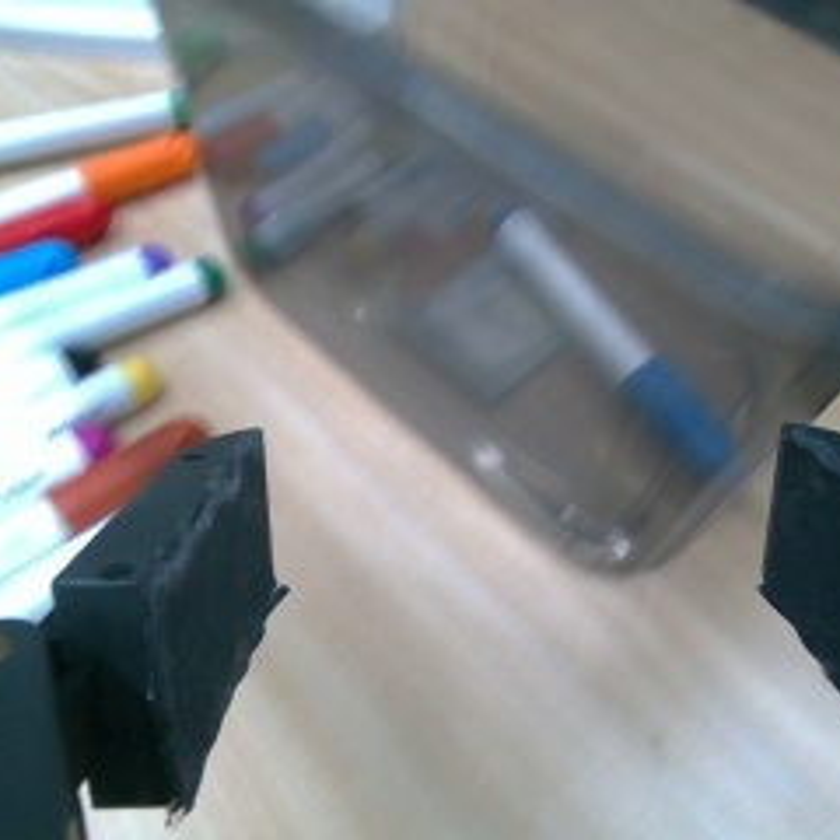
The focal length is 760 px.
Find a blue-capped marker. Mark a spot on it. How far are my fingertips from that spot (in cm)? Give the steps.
Where the fingertips would meet: pixel (517, 464), depth: about 11.2 cm
Blue-capped marker: pixel (614, 348), depth: about 15.1 cm
Forward = object depth - fingertip depth = 15.1 - 11.2 = 3.9 cm
Right of the fingertips: about 2.2 cm
Down from the fingertips: about -2.1 cm
Straight-line distance = sqrt(forward^2 + right^2 + down^2) = sqrt(3.9^2 + 2.2^2 + (-2.1)^2) = 4.9 cm
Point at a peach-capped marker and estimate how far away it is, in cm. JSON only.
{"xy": [145, 166], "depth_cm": 29.5}
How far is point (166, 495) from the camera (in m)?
0.080
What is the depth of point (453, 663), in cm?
20.5
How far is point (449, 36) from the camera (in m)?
0.305
